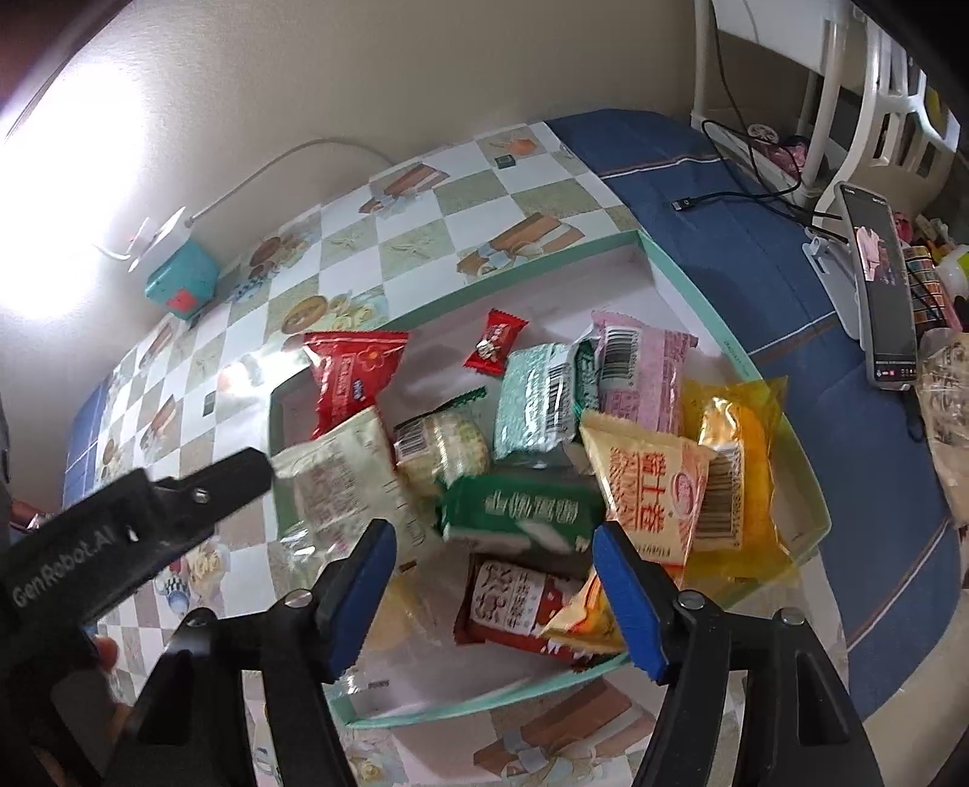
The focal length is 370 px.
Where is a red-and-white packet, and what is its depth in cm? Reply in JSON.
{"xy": [502, 326], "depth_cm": 22.5}
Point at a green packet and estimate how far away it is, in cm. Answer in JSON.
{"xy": [499, 512], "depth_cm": 15.5}
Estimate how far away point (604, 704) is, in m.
0.15
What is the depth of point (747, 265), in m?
0.23
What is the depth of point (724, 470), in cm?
14.4
